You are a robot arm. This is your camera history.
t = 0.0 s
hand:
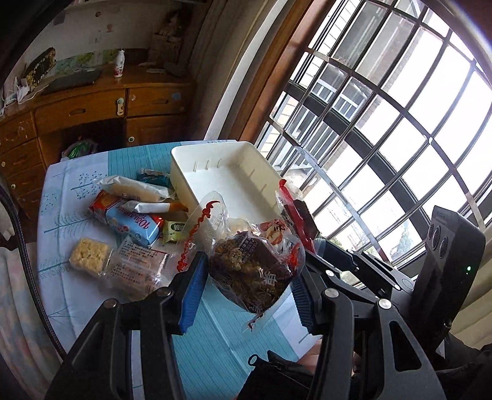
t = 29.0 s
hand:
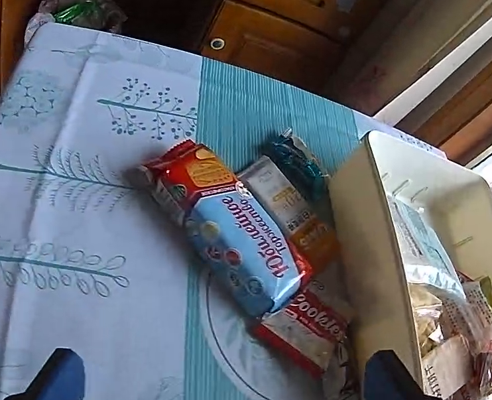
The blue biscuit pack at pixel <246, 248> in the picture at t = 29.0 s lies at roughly 33.5 cm from the camera.
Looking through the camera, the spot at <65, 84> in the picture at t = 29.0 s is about 39.1 cm away.
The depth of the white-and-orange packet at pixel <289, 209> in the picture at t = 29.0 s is 40.8 cm.
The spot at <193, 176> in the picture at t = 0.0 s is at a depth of 49.0 cm.
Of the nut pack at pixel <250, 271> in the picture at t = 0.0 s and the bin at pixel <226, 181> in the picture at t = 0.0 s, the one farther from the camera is the bin.
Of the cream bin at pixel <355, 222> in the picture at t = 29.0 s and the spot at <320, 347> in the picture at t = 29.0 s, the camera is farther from the cream bin at pixel <355, 222> in the picture at t = 29.0 s.
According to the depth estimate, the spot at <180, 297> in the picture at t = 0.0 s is 7.3 cm from the camera.
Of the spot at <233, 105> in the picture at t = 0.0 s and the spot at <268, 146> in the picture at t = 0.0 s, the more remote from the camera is the spot at <268, 146> in the picture at t = 0.0 s.
